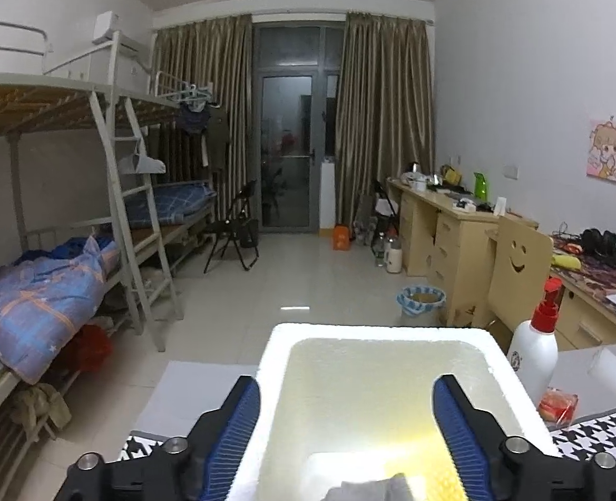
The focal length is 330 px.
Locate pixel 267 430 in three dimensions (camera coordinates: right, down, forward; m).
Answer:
(-0.023, 0.091, 0.148)

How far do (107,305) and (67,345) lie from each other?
0.722 metres

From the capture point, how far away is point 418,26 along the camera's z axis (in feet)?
9.889

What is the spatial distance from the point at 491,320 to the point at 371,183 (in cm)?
217.3

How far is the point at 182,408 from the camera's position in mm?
356

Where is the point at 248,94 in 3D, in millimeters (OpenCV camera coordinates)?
(-700, -1768, 3326)

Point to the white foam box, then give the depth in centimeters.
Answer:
[399,345], 22.5 centimeters

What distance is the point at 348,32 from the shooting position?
3077mm

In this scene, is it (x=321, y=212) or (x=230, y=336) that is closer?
(x=230, y=336)

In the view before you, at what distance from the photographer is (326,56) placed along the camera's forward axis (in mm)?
3337

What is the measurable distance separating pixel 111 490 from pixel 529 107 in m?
2.364

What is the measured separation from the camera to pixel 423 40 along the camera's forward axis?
306.3 centimetres

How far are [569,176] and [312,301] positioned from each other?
6.019 feet

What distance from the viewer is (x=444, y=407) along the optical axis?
0.092m

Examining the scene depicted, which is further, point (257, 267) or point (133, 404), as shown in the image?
point (257, 267)

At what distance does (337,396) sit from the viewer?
0.241m

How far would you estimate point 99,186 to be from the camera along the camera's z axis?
262.1 centimetres

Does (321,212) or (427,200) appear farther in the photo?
(321,212)
